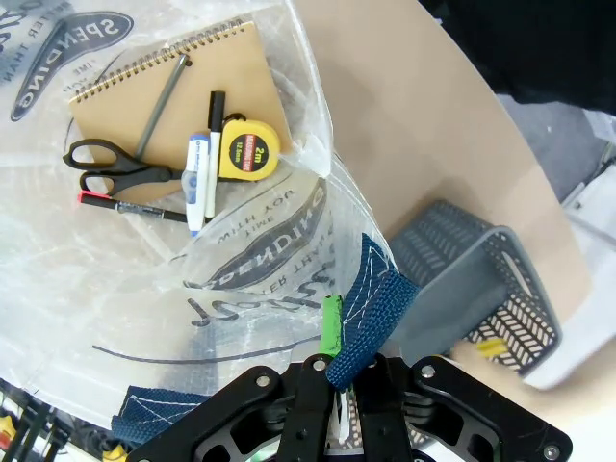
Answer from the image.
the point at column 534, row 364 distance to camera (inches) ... 14.3
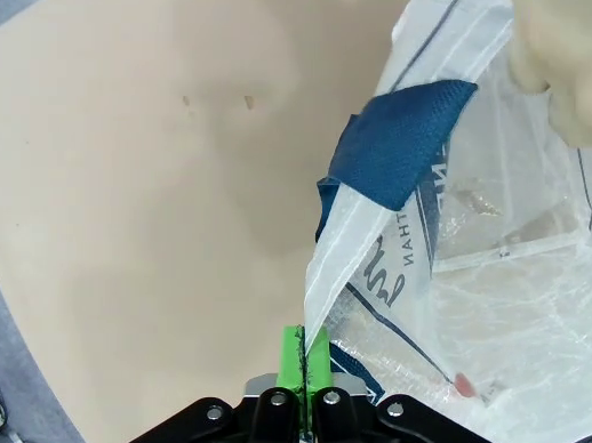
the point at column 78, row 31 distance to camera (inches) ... 13.7
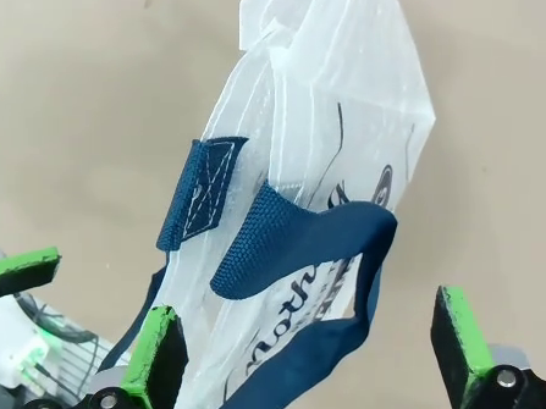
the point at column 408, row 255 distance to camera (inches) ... 15.9
